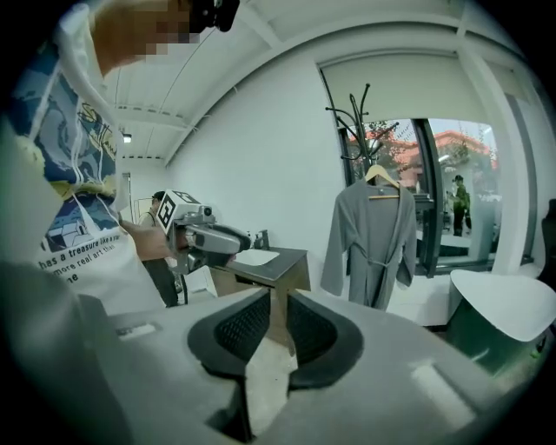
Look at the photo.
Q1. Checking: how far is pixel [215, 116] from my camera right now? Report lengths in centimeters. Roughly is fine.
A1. Looks like 146 centimeters.

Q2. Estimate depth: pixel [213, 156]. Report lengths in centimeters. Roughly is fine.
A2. It's about 153 centimeters away.

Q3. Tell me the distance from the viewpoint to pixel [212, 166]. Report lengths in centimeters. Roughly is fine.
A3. 156 centimeters, roughly.

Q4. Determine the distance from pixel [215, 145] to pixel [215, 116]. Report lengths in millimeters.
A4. I get 511 millimeters.

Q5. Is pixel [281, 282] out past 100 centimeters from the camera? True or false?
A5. False.

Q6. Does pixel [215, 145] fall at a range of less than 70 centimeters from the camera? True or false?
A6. False.

